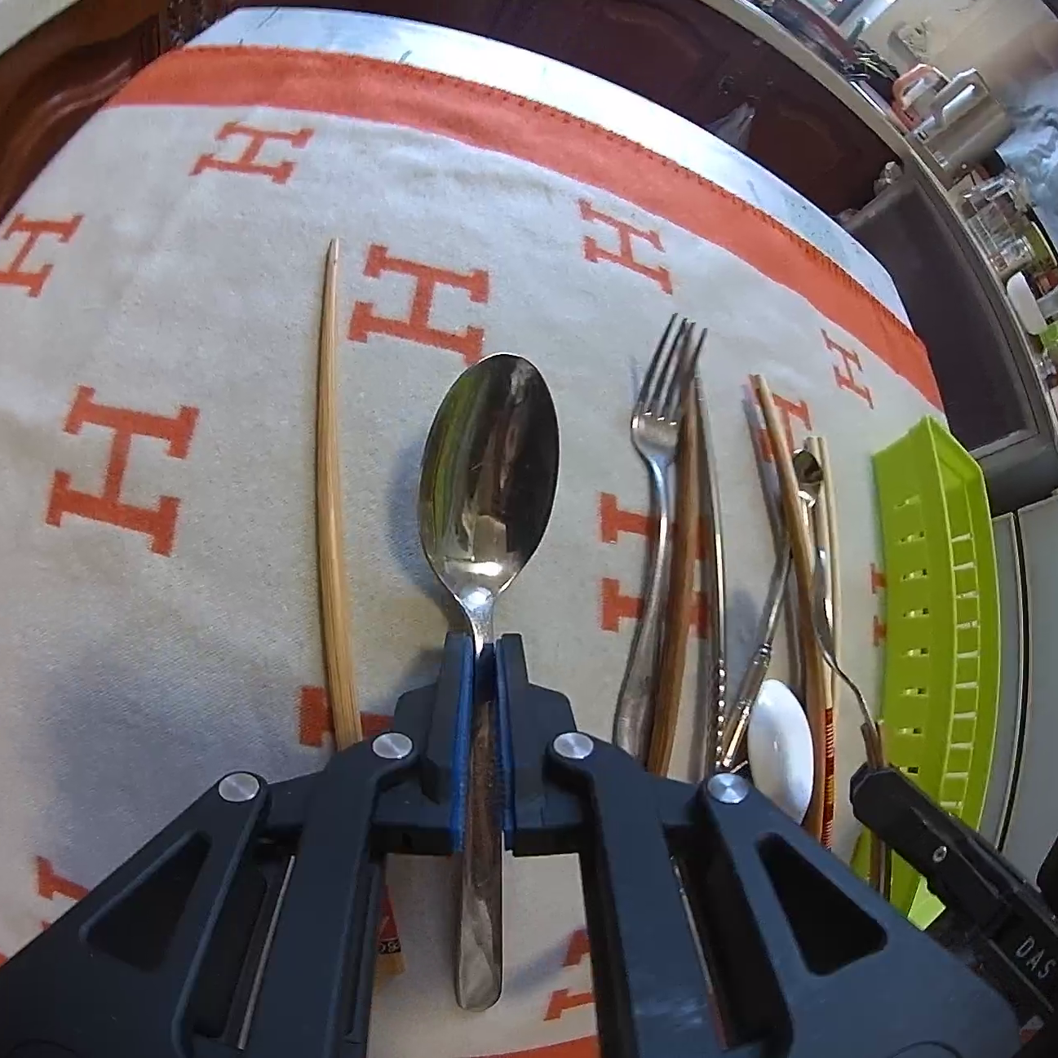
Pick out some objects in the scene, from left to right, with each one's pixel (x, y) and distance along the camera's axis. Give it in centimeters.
wooden chopstick: [335, 621]; 12.3 cm
metal fork: [657, 413]; 17.6 cm
wooden chopstick: [680, 599]; 15.6 cm
white spoon: [779, 741]; 14.4 cm
wooden chopstick: [794, 520]; 17.5 cm
wooden chopstick: [824, 521]; 19.1 cm

